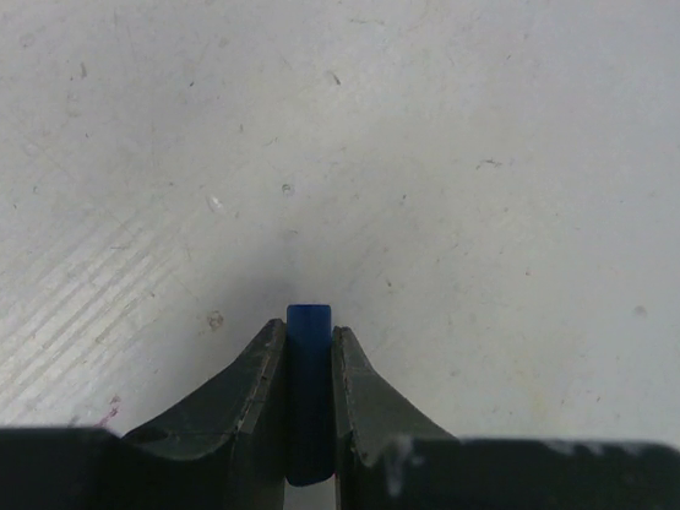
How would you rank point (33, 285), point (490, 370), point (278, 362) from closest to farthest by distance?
point (278, 362)
point (33, 285)
point (490, 370)

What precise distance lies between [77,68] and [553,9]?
0.16 metres

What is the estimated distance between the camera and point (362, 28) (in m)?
0.17

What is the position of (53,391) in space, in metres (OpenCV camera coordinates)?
(-0.075, 0.036, 0.135)

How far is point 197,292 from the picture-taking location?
0.485ft

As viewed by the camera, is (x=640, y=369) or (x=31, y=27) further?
(x=640, y=369)

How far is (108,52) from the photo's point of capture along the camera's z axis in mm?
148

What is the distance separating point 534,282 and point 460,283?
0.090ft

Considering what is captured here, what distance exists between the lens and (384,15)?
17.1 cm

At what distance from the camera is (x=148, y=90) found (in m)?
0.15

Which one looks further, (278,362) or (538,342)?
(538,342)

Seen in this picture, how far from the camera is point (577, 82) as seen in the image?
18.9 centimetres

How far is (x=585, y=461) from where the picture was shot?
0.108 ft

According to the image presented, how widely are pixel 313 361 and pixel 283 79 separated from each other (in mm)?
86

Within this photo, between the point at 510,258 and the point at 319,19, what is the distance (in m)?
0.10

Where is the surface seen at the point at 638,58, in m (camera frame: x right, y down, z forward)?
(0.109, -0.072, 0.197)

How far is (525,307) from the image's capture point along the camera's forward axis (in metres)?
0.17

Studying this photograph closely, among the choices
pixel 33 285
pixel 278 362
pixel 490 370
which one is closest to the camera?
pixel 278 362

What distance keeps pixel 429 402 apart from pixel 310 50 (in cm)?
11.4

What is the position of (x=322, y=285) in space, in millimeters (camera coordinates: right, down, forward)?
(-5, 9, 158)

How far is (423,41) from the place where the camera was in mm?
174

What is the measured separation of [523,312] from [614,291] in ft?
0.12

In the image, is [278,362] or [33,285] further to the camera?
[33,285]
